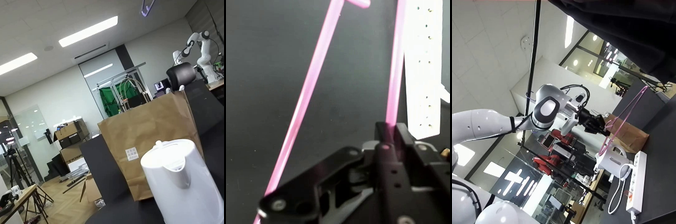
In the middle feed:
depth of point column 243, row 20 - 0.346 m
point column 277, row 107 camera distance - 0.405 m
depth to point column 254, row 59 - 0.370 m
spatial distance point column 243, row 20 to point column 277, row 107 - 0.144 m
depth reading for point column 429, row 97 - 0.417 m
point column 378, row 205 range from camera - 0.087 m
